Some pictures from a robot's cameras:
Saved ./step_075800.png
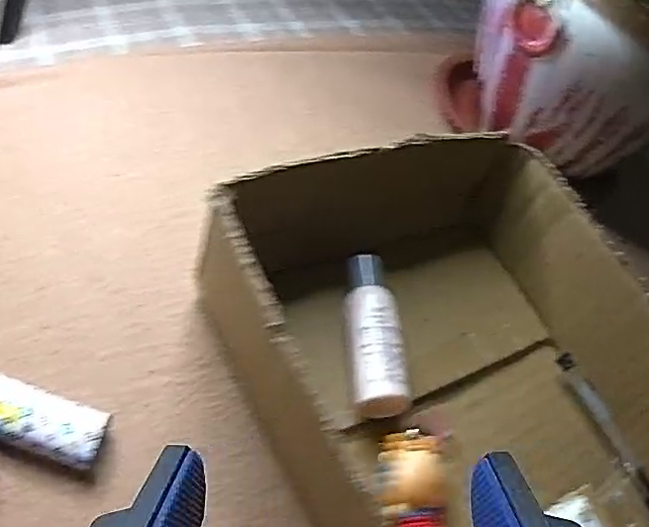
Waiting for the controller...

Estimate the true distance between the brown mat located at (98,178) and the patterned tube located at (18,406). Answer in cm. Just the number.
12.9
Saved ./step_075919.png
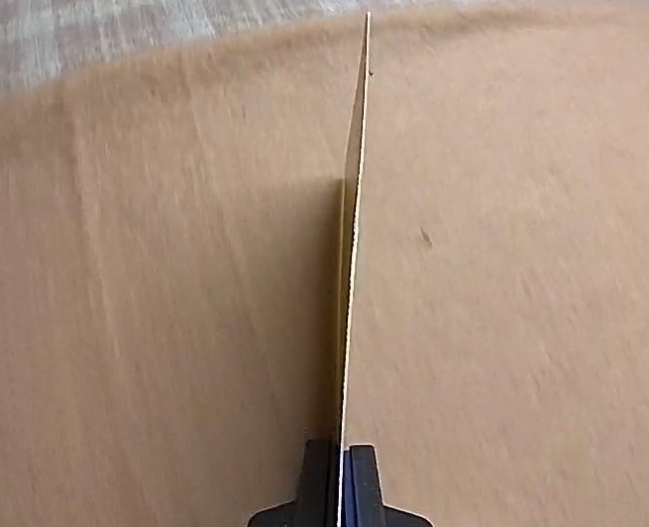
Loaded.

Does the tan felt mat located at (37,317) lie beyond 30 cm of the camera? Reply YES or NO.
NO
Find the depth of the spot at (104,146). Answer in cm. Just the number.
15.4
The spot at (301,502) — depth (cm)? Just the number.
9.6
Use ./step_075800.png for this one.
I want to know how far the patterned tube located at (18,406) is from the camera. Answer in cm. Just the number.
20.0
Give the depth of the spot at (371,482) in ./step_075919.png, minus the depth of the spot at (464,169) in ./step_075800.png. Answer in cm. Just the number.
-19.6
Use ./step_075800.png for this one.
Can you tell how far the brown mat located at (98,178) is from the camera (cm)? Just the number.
28.9
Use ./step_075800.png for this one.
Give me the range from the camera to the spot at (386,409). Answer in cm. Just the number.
23.6
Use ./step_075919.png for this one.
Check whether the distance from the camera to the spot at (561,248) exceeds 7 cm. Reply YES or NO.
YES
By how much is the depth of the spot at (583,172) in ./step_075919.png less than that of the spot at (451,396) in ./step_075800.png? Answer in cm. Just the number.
9.5
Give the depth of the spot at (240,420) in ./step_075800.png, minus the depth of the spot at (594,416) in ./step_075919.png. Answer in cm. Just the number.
9.7
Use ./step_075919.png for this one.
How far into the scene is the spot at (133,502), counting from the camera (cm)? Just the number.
11.8
